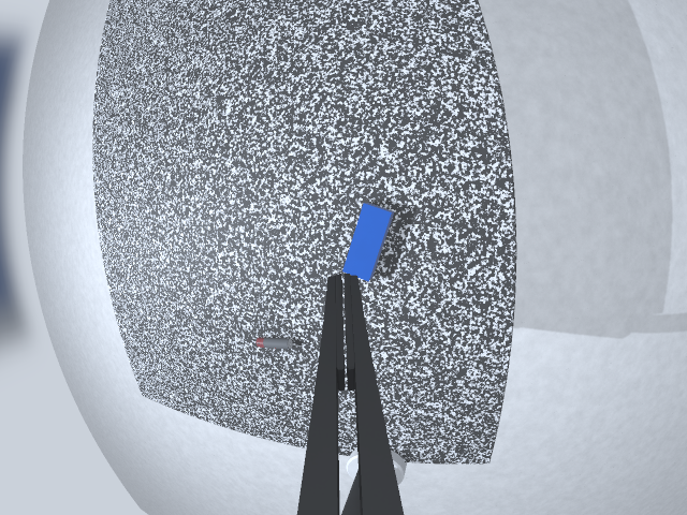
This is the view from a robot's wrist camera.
The photo places the battery seen at [274, 342] at a depth of 385 mm.
Along the camera's viewing axis, the spot at pixel [595, 276] is 899 mm out.
The spot at pixel [531, 196] is at a depth of 935 mm.
Along the camera's viewing axis, the block seen at [368, 240] is 313 mm out.
Between the spot at pixel [668, 188] and the block seen at [368, 240], the distance is 1378 mm.
